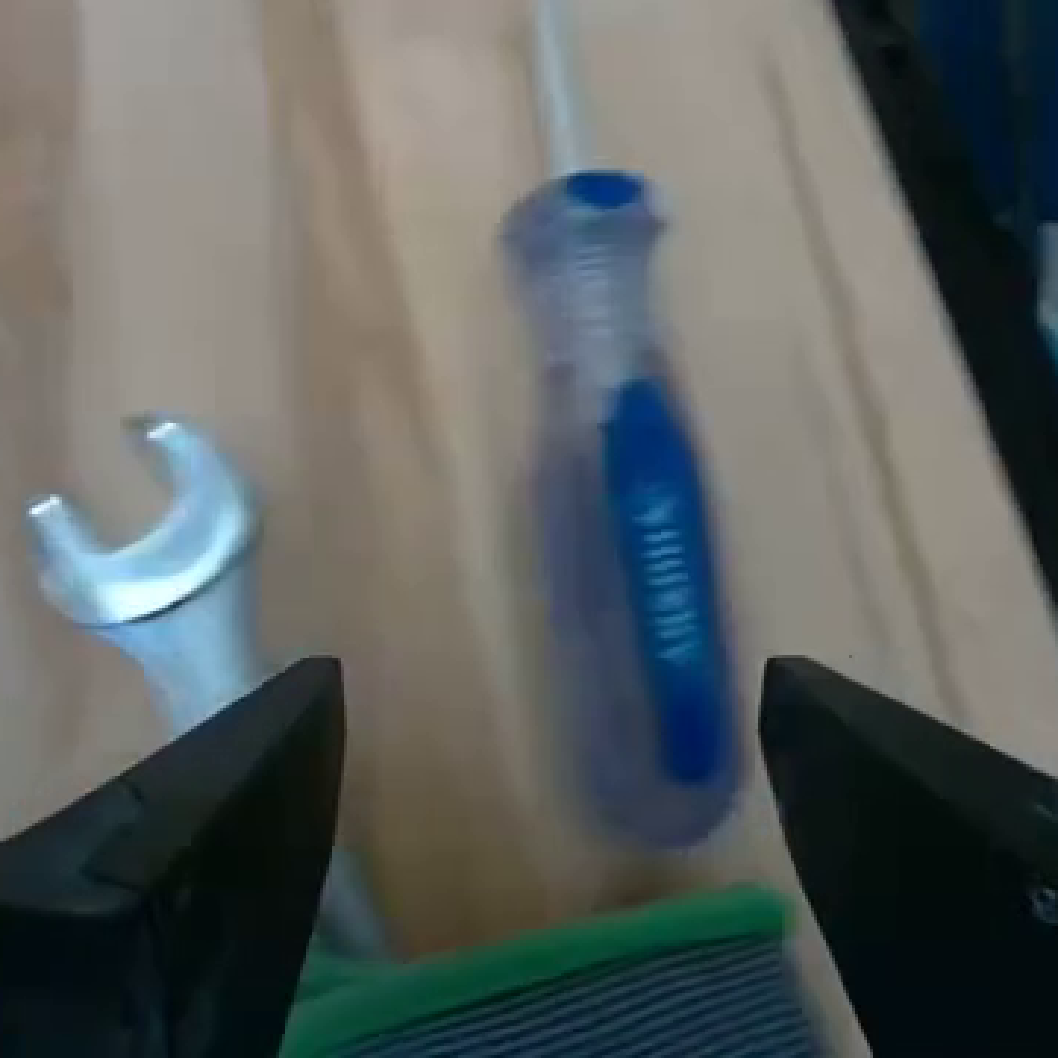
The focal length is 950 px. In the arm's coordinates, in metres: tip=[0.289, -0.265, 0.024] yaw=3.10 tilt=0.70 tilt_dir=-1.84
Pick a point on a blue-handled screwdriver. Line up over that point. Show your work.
Blue-handled screwdriver: at (650, 615)
Where the gripper would land: (510, 736)
Error right in the picture ≈ 0.014 m
Error up in the picture ≈ 0.014 m
Picture right, in the arm's axes = (cos(yaw), sin(yaw)) = (cos(3.10), sin(3.10)) = (-0.999, 0.042)
Picture up, in the arm's axes = (-sin(yaw), cos(yaw)) = (-0.042, -0.999)
Move = error right × picture right + error up × picture up = 0.014 × (-0.999, 0.042) + 0.014 × (-0.042, -0.999) = (-0.015, -0.013) m
New position = tip + move = (0.289, -0.265) + (-0.015, -0.013) = (0.274, -0.278) m
Distance to move = √((-0.015)² + (-0.013)²) = 0.01985 m
Lined up already (within 0.02 m)? 0.01985 < 0.02, so yes
